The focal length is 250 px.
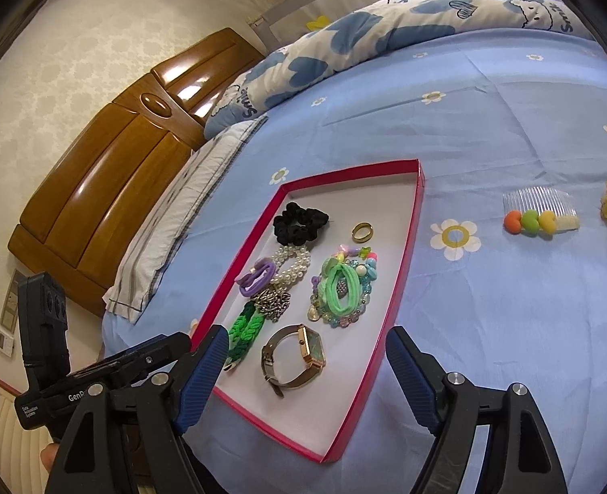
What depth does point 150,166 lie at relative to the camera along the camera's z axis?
0.85m

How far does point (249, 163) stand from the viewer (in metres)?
0.59

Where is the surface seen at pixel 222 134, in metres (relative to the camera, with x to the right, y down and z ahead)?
(-0.273, -0.386, 0.753)

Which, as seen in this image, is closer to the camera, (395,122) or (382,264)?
(382,264)

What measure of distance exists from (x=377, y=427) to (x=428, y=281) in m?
0.12

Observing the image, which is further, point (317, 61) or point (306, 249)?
point (317, 61)

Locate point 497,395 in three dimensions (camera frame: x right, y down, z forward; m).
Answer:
(0.070, 0.052, 0.056)

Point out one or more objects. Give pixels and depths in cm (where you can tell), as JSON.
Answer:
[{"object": "green tie", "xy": [342, 289]}, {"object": "red-rimmed tray", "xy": [414, 210], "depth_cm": 20.3}, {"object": "gold ring", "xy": [362, 231]}, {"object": "green braided band", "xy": [245, 331]}, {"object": "gold watch", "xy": [295, 358]}, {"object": "black scrunchie", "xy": [300, 223]}]

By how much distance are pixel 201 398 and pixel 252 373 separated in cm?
15.5

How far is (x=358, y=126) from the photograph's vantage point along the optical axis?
396 mm

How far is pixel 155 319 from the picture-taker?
16.13 inches

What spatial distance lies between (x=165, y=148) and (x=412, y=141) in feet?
3.31

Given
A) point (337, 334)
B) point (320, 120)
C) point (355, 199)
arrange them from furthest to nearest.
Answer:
1. point (320, 120)
2. point (355, 199)
3. point (337, 334)

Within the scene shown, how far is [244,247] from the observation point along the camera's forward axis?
0.32m

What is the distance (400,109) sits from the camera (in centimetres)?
35.5

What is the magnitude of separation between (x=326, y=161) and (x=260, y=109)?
614mm

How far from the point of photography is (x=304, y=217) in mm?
299

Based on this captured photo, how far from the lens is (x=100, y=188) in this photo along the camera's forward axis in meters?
0.70
